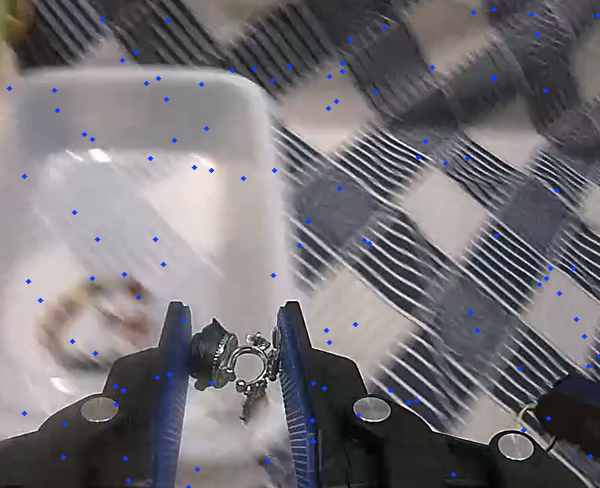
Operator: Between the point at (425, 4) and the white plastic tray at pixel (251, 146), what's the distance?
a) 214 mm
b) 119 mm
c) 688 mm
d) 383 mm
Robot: a)
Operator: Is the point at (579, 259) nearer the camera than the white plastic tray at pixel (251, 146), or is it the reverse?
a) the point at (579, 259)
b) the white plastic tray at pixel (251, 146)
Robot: b)
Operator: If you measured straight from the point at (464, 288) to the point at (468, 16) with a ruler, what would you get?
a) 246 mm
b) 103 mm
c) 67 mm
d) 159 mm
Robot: a)
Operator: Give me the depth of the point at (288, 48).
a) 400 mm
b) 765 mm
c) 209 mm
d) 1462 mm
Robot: a)
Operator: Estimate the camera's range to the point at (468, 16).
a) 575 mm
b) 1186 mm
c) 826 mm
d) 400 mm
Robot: d)
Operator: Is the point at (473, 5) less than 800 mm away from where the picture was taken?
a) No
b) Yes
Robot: b)
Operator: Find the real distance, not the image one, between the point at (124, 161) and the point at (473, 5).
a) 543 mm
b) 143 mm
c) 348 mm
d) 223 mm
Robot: c)
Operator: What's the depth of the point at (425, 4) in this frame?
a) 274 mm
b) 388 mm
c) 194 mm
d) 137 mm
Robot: b)
